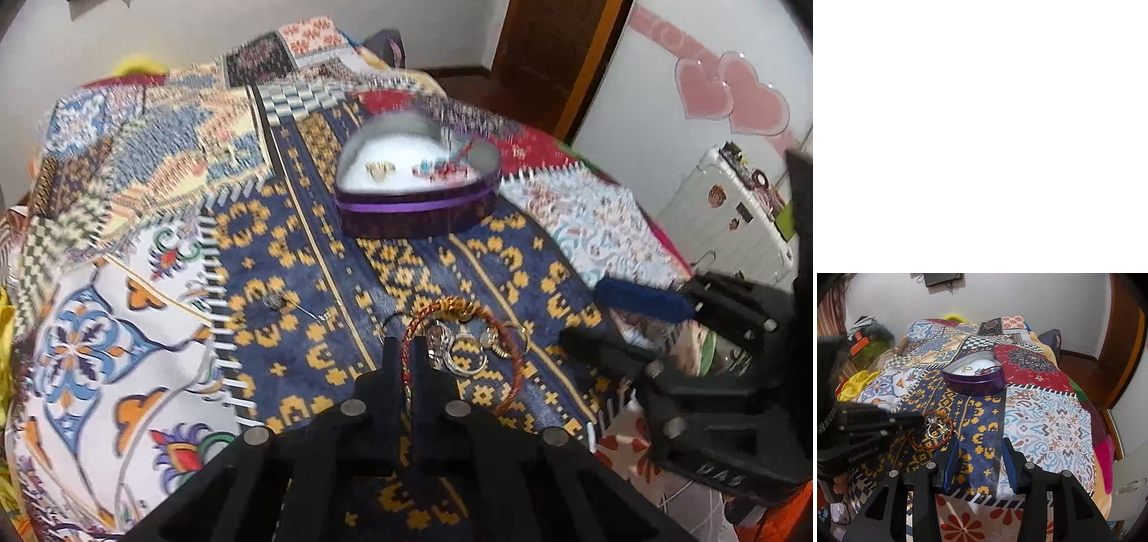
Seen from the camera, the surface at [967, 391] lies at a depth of 18 cm.
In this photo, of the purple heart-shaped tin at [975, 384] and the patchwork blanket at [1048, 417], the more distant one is the purple heart-shaped tin.
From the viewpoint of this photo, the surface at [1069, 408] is 14 cm away.
